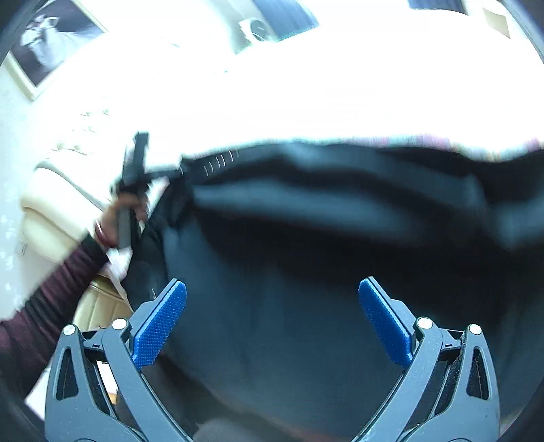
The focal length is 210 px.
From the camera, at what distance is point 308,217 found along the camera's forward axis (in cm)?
20.9

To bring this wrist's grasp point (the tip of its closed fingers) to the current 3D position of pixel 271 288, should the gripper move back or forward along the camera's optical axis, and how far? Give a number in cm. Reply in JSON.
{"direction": "forward", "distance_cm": 7.1}

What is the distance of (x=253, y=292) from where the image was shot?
0.206m

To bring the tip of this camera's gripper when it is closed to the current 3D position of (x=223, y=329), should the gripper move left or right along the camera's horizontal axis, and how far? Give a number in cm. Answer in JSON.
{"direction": "left", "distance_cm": 5.1}

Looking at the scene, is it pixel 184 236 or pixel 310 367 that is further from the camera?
pixel 184 236

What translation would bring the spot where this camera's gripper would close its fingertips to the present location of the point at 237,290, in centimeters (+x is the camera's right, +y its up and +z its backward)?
(-3.7, -4.0, -8.6)

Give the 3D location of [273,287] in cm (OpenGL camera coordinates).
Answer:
(0.3, -6.6, -20.0)

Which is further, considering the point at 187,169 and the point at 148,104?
the point at 148,104

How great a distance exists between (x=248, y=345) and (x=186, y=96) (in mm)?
1375

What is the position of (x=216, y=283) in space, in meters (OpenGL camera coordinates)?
(-0.065, -0.074, -0.232)

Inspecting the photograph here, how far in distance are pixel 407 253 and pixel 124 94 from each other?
1.506 meters

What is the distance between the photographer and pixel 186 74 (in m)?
1.070

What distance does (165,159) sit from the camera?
0.660 metres

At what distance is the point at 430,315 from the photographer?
0.406ft

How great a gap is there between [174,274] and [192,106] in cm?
104.4

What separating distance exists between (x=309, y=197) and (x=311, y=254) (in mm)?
61

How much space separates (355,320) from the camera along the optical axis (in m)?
0.148

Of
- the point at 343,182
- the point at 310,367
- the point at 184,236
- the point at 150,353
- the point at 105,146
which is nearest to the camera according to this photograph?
the point at 150,353

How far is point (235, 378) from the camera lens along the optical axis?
0.519 feet

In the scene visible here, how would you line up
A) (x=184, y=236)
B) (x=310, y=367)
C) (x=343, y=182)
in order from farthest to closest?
(x=184, y=236), (x=343, y=182), (x=310, y=367)

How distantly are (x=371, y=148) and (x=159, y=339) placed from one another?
0.246 metres

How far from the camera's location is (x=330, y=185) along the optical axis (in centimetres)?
21.1

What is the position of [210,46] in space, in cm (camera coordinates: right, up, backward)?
(-49.1, 140.3, -117.9)

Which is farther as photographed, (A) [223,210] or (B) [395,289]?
(A) [223,210]

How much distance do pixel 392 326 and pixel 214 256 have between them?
22.3cm

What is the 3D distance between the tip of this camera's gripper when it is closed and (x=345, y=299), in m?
0.078

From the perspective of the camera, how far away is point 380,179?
182 millimetres
